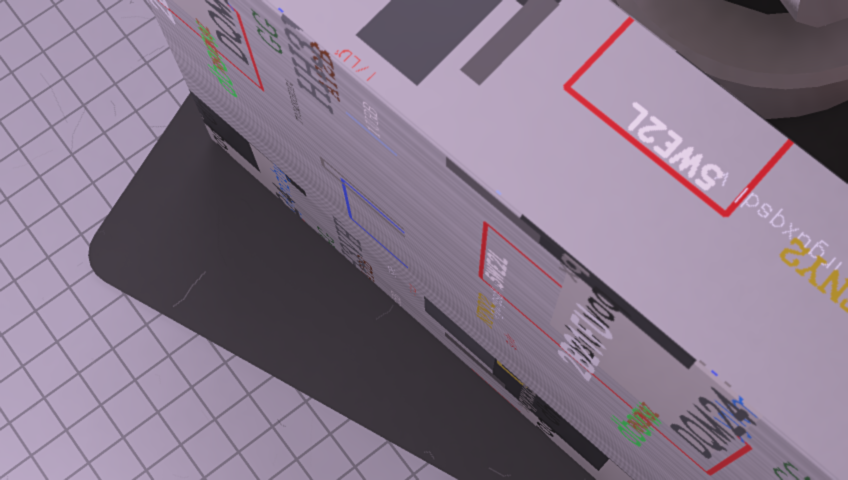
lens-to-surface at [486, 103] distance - 28.2 centimetres
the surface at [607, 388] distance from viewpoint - 33.2 centimetres
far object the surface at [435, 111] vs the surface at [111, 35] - The surface at [111, 35]
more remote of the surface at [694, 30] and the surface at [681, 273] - The surface at [694, 30]
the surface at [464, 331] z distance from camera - 41.2 centimetres
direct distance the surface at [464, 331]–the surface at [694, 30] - 14.7 centimetres
